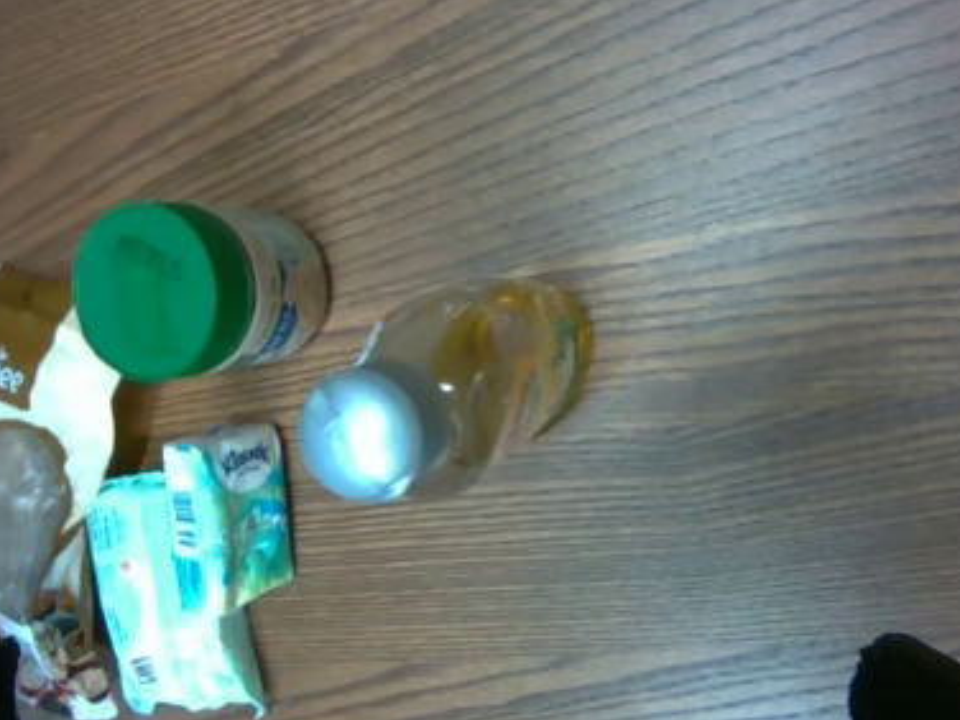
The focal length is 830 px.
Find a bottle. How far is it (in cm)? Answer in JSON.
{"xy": [458, 386], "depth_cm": 20.6}
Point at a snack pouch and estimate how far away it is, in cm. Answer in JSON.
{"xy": [11, 435], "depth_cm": 39.5}
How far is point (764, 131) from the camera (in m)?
0.300
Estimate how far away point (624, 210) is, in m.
0.321
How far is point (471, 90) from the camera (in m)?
0.336
